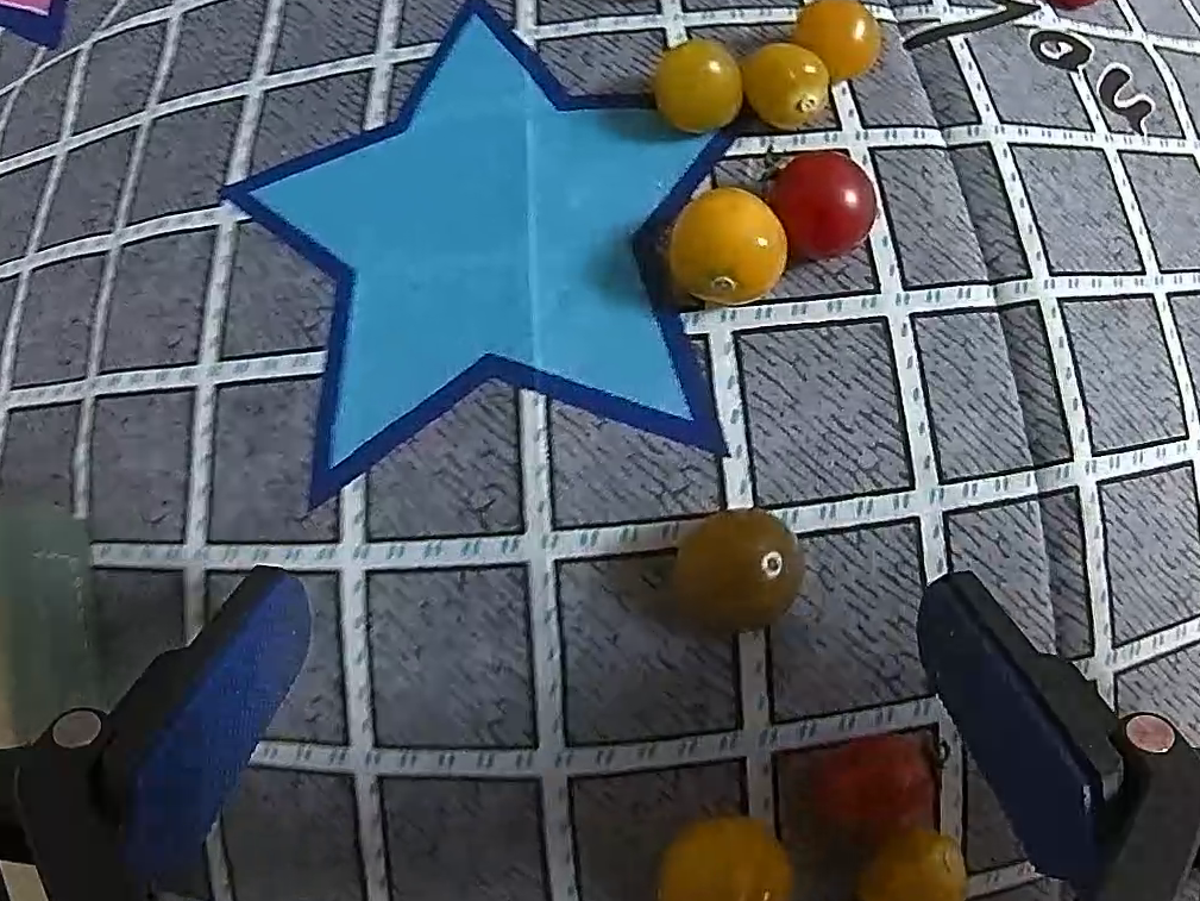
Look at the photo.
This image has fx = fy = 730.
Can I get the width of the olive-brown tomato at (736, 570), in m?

The olive-brown tomato at (736, 570): about 0.025 m.

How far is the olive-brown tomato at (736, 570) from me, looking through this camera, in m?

Depth: 0.123 m.

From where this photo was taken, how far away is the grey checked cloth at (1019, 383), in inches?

The depth is 5.7 in.

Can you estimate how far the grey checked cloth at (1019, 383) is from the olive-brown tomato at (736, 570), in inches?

~3.1 in

